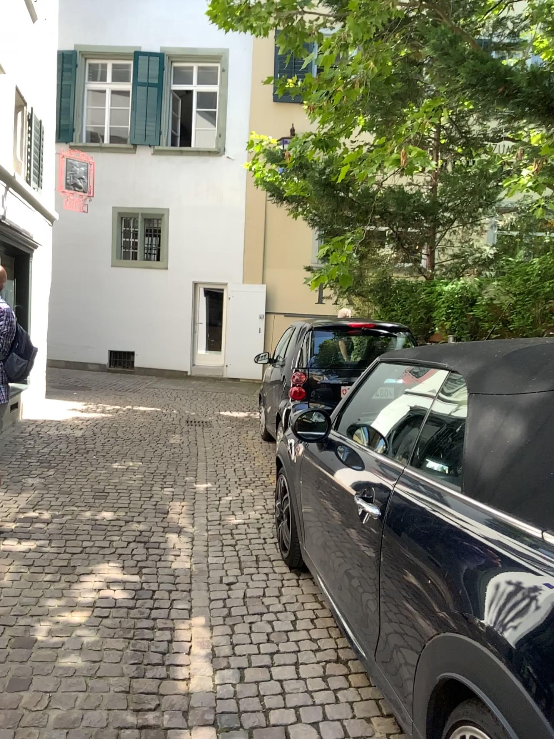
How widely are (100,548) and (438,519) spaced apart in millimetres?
2733

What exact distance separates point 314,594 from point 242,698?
98cm

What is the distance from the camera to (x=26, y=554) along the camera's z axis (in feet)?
12.0

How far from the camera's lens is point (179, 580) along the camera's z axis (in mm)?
3436

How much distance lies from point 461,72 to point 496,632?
13.3 feet

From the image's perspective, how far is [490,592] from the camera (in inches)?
53.5

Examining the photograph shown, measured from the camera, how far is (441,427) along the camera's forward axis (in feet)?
6.11

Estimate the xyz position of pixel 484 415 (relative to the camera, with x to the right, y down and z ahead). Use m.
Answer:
(0.59, 0.14, 1.74)

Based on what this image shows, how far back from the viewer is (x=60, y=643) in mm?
2697

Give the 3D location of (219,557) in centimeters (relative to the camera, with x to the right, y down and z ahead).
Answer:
(-36, 117, 379)

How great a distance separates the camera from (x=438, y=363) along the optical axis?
2.06m

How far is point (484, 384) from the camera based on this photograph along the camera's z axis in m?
1.82

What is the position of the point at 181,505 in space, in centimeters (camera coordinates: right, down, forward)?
(-75, 107, 475)

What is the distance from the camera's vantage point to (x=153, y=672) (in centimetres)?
253

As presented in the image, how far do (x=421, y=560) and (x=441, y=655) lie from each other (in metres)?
0.25

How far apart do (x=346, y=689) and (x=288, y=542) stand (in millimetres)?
1445

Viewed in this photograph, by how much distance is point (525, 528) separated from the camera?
4.62 feet
